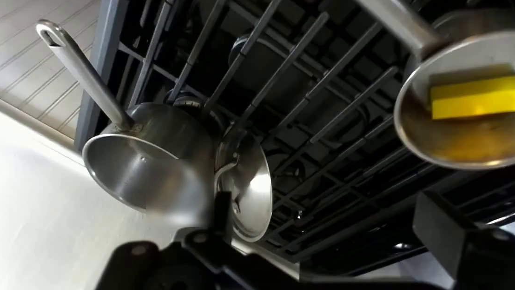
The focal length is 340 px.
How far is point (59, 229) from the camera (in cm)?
66.2
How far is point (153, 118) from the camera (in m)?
0.470
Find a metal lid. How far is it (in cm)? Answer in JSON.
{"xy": [256, 187], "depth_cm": 50.4}
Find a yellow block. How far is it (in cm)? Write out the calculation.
Position in the image: (477, 99)
Endpoints: (474, 80), (479, 116)
Span in the image = √((479 − 474)² + (116 − 80)²) = 36 px
Real span ≈ 3.8 cm
Depth = focal length × real span / span in the image = 340 × 3.8 / 36 = 35.9 cm
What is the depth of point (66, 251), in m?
0.650
